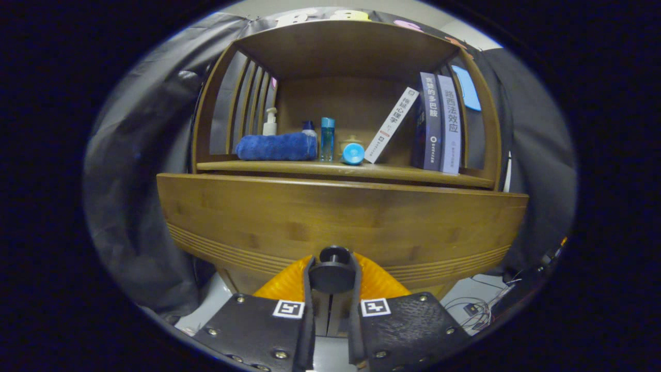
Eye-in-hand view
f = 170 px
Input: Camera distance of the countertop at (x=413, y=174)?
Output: 21.0 centimetres
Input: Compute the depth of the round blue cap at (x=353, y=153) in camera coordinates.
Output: 22.9 centimetres
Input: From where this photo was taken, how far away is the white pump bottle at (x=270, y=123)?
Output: 44.7 centimetres
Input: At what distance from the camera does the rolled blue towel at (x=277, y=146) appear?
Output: 31.0 centimetres
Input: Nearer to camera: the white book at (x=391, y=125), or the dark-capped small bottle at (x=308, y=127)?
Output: the white book
